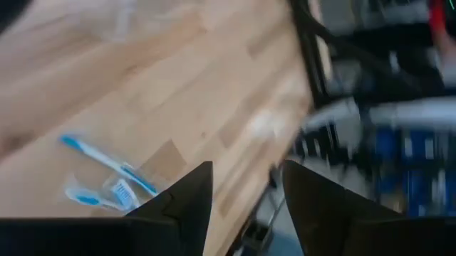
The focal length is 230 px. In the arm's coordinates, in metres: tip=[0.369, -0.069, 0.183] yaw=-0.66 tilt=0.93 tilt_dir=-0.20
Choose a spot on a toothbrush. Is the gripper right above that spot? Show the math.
Toothbrush: pixel (70, 141)
Spot straight below the gripper: (95, 151)
Gap right in the image ≈ -0.021 m
Gap up in the image ≈ 0.011 m
Image right, in the arm's axes = (cos(yaw), sin(yaw)) = (cos(-0.66), sin(-0.66)) = (0.790, -0.613)
Image up, in the arm's axes = (-sin(yaw), cos(yaw)) = (0.613, 0.790)
Move = gap right × image right + gap up × image up = -0.021 × (0.790, -0.613) + 0.011 × (0.613, 0.790) = (-0.010, 0.022) m
Target = tip + move = (0.369, -0.069) + (-0.010, 0.022) = (0.359, -0.047) m
Length of the move = √((-0.010)² + 0.022²) = 0.024 m
Lined up (within 0.02 m)? 0.024 ≥ 0.02, so no
